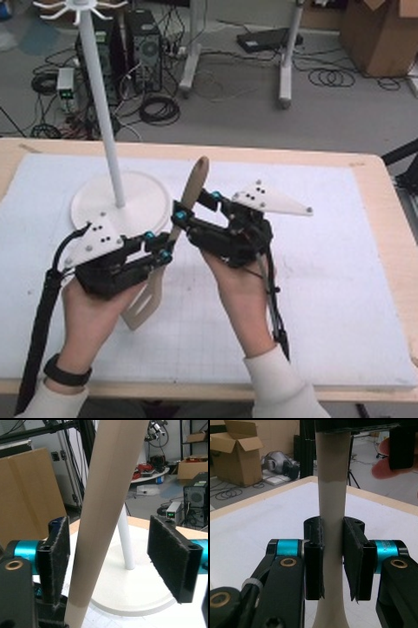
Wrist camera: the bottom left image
<question>How far into the scene is the point at (48, 438), counting from the camera in feet?</question>
<answer>Approx. 6.4 feet</answer>
<question>What's the depth of the point at (76, 462) in this frame in feet?</question>
<answer>Approx. 4.2 feet</answer>
<question>does the point at (54, 468) sit further than 4 feet away from the lens
(Y/N)</question>
<answer>Y</answer>
<question>What's the range from the camera to the point at (18, 439) in feet?</question>
<answer>Approx. 3.2 feet</answer>
